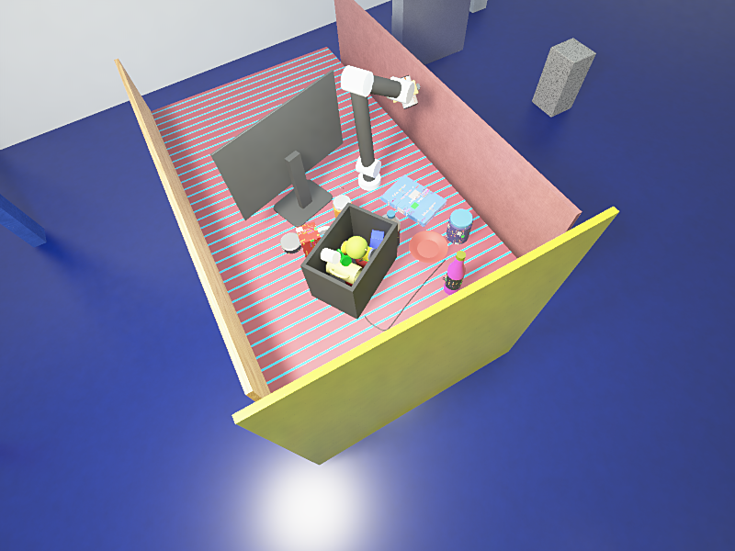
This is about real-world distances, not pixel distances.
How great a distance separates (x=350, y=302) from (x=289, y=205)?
60.2cm

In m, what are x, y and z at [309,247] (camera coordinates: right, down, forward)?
(-0.204, -0.098, 1.392)

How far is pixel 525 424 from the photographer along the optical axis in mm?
1817

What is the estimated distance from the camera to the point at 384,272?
1479mm

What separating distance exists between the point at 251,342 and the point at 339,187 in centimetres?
76.3

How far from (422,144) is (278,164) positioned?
0.816 m

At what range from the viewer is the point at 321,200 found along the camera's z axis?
1.698m

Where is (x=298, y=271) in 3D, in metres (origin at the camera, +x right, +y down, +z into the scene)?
(-0.269, -0.016, 1.542)

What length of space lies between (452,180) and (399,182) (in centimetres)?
30.1

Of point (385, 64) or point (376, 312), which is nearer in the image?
point (376, 312)

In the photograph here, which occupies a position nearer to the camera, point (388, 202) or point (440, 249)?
point (440, 249)

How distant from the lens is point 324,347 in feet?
4.542

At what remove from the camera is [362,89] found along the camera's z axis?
125.9cm

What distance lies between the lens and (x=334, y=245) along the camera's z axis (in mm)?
1445

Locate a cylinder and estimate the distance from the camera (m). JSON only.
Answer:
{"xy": [330, 255], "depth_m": 1.338}

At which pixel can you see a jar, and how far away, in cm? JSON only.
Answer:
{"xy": [459, 226], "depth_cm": 146.4}

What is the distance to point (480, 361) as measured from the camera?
1779 mm

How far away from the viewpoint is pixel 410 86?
1.415 m

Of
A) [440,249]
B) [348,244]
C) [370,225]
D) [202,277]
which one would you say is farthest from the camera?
[440,249]

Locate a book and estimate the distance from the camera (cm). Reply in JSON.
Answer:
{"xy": [413, 200], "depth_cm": 165.6}
